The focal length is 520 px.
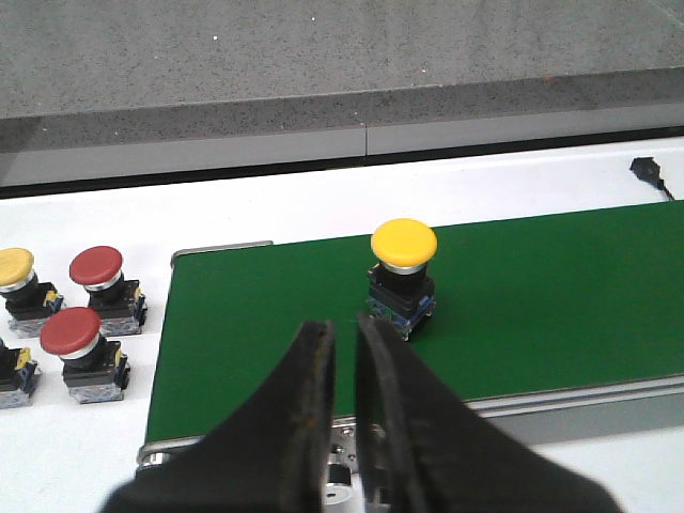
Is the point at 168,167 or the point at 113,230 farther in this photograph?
the point at 168,167

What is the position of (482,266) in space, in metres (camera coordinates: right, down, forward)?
(0.103, 0.025, 0.386)

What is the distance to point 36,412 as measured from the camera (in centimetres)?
38.7

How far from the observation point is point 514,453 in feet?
0.22

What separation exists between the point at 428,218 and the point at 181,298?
260mm

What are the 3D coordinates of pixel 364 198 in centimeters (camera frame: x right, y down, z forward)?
(2.3, -3.7, 55.4)

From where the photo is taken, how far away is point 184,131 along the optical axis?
1.779ft

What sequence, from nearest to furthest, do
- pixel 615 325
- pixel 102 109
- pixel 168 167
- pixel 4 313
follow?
pixel 615 325, pixel 4 313, pixel 102 109, pixel 168 167

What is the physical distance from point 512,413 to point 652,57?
0.44 metres

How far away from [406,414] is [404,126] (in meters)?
0.51

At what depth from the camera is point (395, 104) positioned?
539 mm

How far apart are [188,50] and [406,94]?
0.860ft

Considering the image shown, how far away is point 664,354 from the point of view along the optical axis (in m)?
0.33

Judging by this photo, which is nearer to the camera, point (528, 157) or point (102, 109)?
point (102, 109)

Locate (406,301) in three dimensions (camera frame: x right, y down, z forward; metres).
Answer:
(0.039, 0.042, 0.319)

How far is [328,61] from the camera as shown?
1.881 ft

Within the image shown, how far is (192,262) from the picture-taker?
40.0 cm

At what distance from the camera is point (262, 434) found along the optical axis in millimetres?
70

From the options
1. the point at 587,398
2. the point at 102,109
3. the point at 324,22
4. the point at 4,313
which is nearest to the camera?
the point at 587,398

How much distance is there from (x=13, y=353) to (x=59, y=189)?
25.3 centimetres

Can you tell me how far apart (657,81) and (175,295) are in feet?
1.72

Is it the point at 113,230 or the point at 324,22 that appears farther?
the point at 324,22

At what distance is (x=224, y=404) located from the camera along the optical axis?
1.033ft
